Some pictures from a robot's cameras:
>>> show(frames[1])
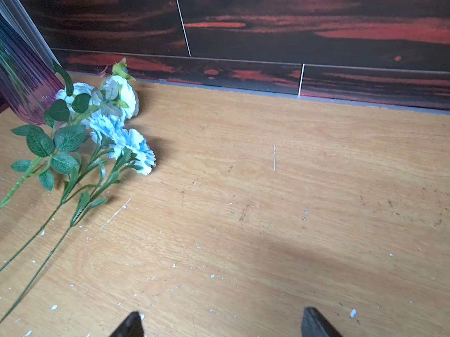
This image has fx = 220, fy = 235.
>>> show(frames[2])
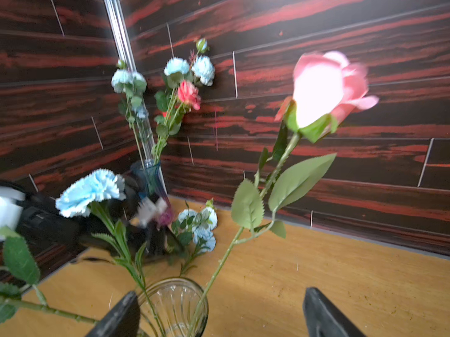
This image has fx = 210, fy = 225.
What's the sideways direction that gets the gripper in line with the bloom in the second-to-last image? left
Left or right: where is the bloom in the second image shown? right
